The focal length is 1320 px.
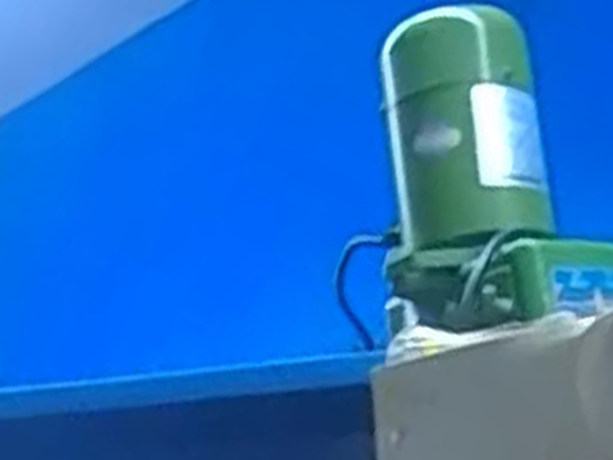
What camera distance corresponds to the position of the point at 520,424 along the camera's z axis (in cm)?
53.0

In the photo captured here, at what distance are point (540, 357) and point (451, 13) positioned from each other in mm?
519

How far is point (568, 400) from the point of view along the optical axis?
51.7cm

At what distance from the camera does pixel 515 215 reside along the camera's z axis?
0.919 m

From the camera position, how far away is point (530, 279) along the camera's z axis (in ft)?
2.784

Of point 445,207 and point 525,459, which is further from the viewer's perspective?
point 445,207

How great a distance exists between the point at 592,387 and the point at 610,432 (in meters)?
0.021

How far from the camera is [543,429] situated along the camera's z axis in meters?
0.522

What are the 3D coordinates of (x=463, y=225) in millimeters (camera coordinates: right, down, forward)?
(110, -3, 928)

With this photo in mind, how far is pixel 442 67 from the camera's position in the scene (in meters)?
0.975

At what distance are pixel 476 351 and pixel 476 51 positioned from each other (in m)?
0.475

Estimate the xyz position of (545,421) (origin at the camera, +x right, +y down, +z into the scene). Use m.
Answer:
(0.094, 0.076, 0.522)

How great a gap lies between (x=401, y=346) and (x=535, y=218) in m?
0.346

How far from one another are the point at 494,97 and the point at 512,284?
15.2cm

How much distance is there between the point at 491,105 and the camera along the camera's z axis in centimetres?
94.5

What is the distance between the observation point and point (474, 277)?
0.887 meters

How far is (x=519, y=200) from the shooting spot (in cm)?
92.4

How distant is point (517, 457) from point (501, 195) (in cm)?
41.0

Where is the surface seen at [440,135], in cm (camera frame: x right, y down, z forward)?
(9.5, -6.7, 94.2)
